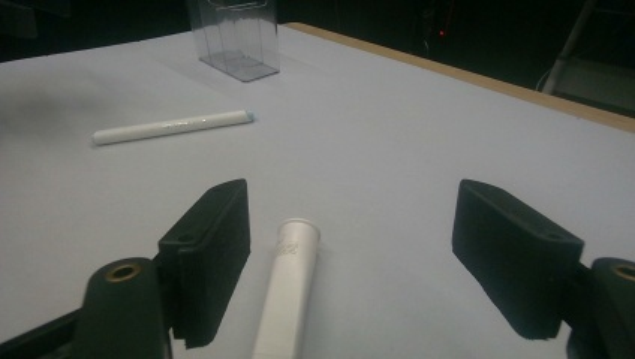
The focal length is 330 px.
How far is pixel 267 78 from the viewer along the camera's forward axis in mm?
429

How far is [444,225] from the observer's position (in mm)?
228

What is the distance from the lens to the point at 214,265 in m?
0.07

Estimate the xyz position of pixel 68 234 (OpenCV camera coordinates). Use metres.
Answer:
(-0.165, 0.036, 0.214)

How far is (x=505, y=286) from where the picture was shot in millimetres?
76

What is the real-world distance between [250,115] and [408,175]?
0.550 ft

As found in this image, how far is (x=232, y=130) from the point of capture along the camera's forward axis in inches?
12.70

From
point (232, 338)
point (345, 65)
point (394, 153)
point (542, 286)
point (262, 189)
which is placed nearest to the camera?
point (542, 286)

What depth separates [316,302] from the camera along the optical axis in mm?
180

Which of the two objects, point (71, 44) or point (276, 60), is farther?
point (71, 44)

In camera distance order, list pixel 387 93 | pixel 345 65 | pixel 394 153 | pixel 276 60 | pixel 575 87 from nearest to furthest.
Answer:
pixel 394 153 < pixel 387 93 < pixel 276 60 < pixel 345 65 < pixel 575 87

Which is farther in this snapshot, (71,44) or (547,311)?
(71,44)

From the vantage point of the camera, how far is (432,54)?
6.306ft

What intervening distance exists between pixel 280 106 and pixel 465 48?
1.80 m

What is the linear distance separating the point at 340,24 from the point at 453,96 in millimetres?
1355

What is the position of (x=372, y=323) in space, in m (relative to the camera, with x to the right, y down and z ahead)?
(0.029, 0.076, 0.171)

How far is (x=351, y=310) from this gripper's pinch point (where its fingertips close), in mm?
92

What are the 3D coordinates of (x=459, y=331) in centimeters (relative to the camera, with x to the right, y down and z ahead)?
(7.4, 7.9, 16.8)

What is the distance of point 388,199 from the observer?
248 millimetres

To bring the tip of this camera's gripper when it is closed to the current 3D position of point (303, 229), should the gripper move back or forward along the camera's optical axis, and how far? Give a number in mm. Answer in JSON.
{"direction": "forward", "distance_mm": 76}

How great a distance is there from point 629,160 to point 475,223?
322 mm

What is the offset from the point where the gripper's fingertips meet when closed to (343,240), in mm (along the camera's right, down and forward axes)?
(9, 34, 103)

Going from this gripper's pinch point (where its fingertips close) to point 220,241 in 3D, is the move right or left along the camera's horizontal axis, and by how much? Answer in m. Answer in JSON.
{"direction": "left", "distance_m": 0.032}

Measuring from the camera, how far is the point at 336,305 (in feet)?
0.58

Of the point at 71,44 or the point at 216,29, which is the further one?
the point at 71,44

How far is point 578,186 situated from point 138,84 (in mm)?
476

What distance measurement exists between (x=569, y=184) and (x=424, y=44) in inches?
71.54
